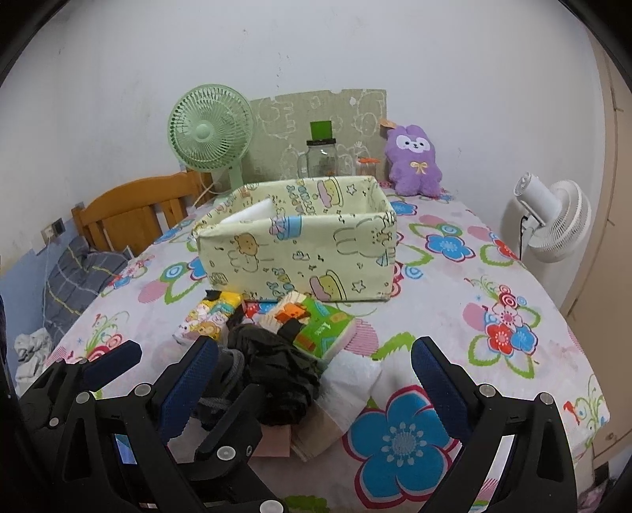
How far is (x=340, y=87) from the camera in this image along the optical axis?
53.0 centimetres

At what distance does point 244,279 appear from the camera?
9.60 inches

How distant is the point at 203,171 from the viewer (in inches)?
20.20

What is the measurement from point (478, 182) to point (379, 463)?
80.7 centimetres

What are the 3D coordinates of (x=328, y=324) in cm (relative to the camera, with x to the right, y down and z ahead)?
(1.2, 4.5, 19.9)

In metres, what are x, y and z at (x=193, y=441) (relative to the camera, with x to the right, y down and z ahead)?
(-0.091, 0.130, 0.134)

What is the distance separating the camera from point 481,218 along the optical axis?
26.57 inches

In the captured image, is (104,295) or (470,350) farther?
(104,295)

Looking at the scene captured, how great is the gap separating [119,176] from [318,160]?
844 millimetres

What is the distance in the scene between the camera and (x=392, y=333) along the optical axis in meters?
0.21

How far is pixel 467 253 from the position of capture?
310mm

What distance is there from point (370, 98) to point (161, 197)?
766mm

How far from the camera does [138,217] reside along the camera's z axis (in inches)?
31.07

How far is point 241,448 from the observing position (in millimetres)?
73

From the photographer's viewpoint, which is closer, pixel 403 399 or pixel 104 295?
pixel 403 399

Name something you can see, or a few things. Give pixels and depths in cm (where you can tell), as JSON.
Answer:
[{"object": "green tissue pack", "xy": [322, 327], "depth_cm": 19.7}, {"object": "white fan", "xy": [553, 221]}, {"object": "black crumpled cloth", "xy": [272, 363], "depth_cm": 14.7}, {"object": "purple plush rabbit", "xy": [415, 162], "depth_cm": 50.9}, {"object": "white folded cloth", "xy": [352, 379], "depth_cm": 16.0}, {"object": "pale yellow cartoon-print fabric box", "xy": [300, 252], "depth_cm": 22.0}]

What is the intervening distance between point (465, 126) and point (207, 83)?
0.79 m

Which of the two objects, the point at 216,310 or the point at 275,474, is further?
the point at 216,310
